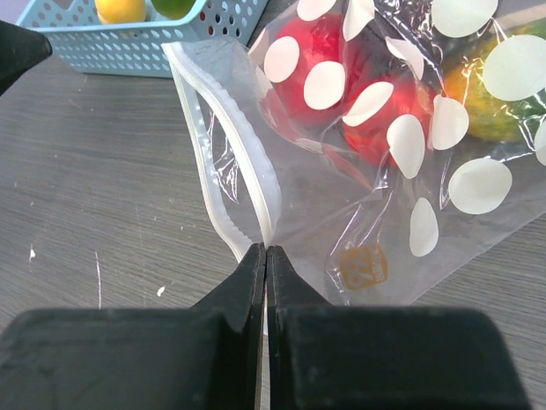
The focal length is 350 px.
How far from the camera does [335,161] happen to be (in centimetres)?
20.3

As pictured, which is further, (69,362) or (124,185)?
(124,185)

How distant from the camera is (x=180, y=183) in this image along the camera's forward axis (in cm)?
33.2

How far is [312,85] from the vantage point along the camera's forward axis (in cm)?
20.4

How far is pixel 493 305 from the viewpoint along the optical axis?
20.1 centimetres

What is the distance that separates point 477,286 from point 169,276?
0.757ft

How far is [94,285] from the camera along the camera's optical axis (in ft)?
1.06

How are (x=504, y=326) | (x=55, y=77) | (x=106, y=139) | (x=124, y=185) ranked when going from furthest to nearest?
(x=55, y=77), (x=106, y=139), (x=124, y=185), (x=504, y=326)

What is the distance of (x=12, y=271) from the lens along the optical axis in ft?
1.24

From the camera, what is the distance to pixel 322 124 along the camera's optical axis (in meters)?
0.20

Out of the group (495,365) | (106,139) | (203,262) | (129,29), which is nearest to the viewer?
(495,365)

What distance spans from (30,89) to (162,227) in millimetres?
390

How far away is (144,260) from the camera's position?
12.30 inches

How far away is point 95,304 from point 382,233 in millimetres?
263

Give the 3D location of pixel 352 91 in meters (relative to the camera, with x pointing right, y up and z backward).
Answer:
(0.044, 0.063, -0.194)

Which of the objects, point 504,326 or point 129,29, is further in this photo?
point 129,29

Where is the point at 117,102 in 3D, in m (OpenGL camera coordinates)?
(-0.191, 0.125, -0.422)

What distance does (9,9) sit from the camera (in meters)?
0.62

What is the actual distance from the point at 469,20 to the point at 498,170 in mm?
75

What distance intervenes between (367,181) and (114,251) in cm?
25.0

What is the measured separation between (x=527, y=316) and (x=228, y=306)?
0.639 ft

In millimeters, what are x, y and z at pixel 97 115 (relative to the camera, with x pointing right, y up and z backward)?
(-219, 112, -429)

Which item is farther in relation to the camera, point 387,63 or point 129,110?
point 129,110
